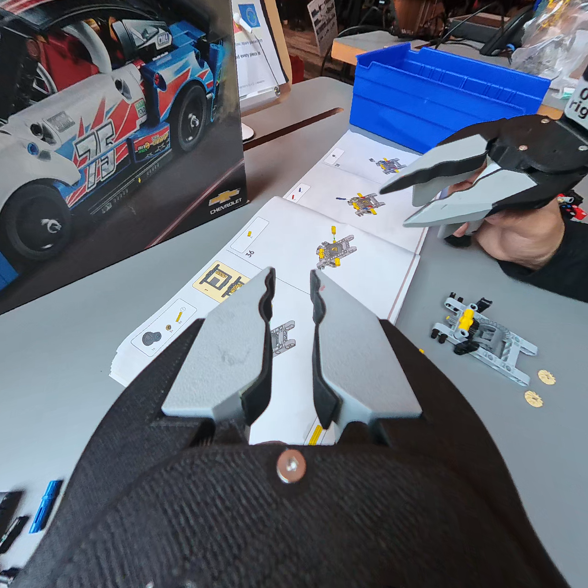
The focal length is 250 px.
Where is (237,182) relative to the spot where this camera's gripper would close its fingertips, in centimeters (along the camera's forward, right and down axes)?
(14.6, -6.8, -12.0)

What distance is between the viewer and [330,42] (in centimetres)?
259.5

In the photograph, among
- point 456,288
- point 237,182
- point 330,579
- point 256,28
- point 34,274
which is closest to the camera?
point 330,579

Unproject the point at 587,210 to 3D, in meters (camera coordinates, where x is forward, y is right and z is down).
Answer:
(0.387, 0.461, -0.131)

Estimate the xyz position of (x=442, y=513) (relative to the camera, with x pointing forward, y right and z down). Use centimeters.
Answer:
(4.4, 2.6, 3.9)

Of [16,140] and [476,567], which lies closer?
[476,567]

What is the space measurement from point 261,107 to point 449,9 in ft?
15.87

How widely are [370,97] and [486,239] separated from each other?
0.35m

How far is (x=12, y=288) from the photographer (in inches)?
8.22

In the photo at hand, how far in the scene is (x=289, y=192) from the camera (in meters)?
0.35

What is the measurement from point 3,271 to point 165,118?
0.594 ft

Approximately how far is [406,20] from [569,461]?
993 mm

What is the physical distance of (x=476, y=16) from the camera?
0.83 metres

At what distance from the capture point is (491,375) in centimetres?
22.1

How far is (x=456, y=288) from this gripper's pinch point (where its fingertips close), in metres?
0.22

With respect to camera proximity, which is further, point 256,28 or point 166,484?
point 256,28

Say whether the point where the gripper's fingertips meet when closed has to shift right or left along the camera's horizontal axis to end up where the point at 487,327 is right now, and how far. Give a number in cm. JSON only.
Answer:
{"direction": "right", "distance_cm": 18.0}

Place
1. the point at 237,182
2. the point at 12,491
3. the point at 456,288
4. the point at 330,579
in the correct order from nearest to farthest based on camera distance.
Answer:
the point at 330,579 < the point at 12,491 < the point at 456,288 < the point at 237,182

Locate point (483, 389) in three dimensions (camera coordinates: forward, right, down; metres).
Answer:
(0.213, 0.163, 0.082)

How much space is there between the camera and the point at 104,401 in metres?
0.18

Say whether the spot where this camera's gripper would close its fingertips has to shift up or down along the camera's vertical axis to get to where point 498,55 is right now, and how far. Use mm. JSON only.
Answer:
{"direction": "up", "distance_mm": 620}

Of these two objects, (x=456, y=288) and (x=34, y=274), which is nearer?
(x=34, y=274)

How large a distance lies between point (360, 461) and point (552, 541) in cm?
22.6

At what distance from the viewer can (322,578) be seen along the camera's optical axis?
3.7 centimetres

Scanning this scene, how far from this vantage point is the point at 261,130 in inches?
18.12

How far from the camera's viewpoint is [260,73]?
360 mm

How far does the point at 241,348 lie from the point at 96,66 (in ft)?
0.73
